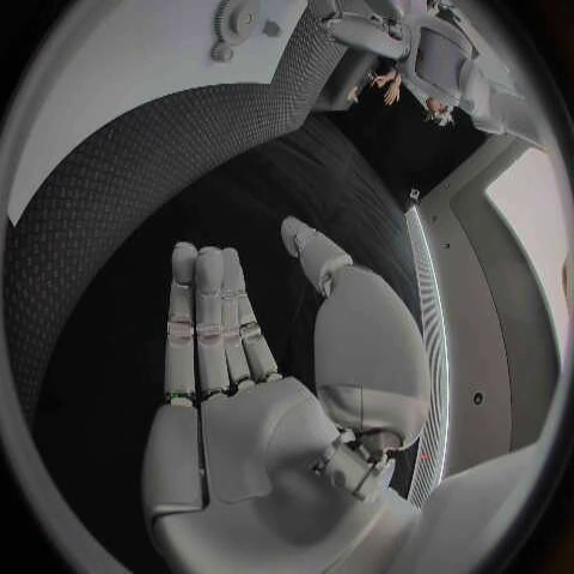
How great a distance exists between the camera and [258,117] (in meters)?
0.284

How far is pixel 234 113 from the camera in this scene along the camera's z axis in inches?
8.39

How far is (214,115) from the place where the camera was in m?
0.179

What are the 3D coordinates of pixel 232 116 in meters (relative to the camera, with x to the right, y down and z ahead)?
(-0.088, -0.241, 0.215)

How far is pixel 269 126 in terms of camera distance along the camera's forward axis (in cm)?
35.3

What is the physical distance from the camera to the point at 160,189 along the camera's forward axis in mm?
181

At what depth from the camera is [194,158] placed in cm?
20.8

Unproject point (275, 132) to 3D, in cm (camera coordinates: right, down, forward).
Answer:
(-2.2, -38.4, 41.1)

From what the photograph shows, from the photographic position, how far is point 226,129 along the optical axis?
8.99 inches

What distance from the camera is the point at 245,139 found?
12.07 inches

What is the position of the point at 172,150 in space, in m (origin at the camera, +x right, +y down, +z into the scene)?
(-0.148, -0.148, 0.156)

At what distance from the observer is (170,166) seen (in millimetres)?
172
